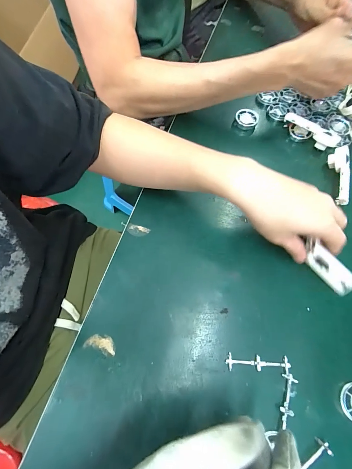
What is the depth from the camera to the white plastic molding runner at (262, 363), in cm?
27.9
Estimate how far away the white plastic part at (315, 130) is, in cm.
40.4
